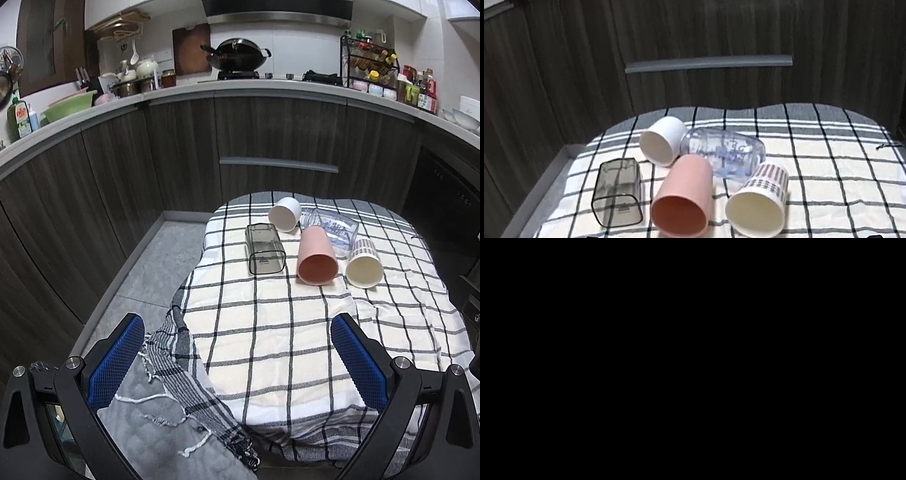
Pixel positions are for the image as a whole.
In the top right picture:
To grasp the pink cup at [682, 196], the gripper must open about 7 cm.
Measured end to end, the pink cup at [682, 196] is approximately 12 cm.
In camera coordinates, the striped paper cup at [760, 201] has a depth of 39 cm.
